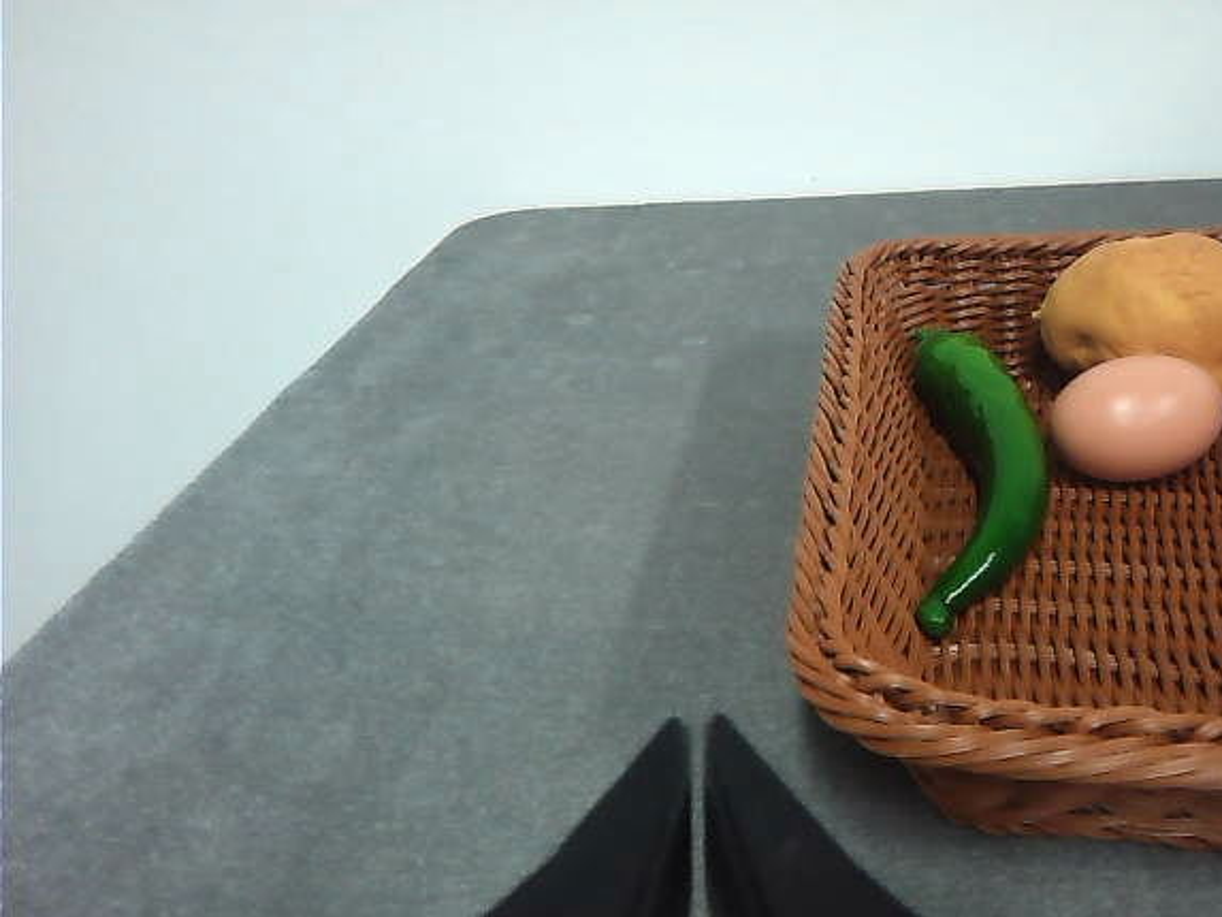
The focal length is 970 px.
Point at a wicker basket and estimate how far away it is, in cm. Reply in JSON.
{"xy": [854, 664], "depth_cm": 21.2}
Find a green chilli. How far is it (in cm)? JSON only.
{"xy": [986, 472], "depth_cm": 32.9}
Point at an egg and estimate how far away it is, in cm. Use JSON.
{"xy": [1135, 416], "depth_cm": 32.6}
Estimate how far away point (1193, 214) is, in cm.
60.7
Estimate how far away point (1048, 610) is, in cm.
29.6
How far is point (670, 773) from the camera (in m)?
0.105
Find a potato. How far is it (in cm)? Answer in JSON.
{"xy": [1178, 314], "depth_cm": 35.0}
